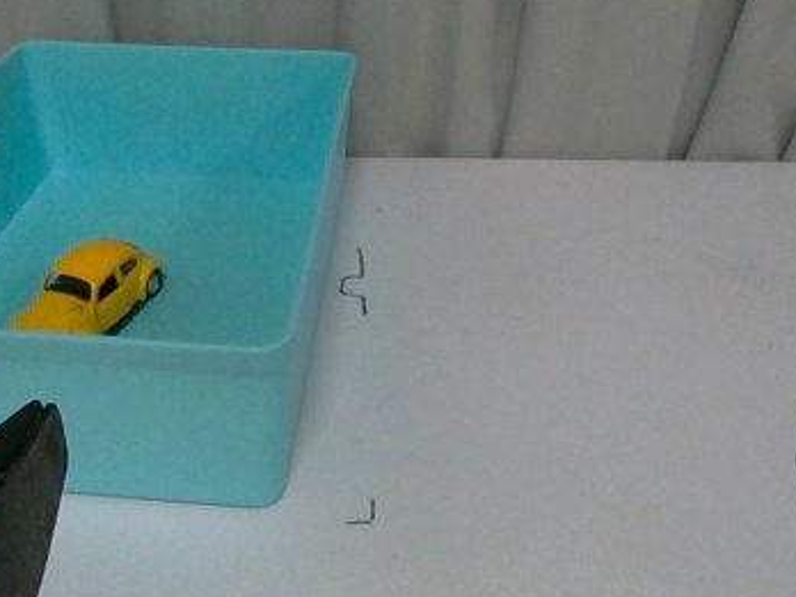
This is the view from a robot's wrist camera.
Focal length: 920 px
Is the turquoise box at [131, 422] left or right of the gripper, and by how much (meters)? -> Looks like 0.092m to the left.
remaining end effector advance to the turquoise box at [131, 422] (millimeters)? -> Something like 204mm.
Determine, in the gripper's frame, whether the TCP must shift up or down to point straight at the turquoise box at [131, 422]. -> Shift down.
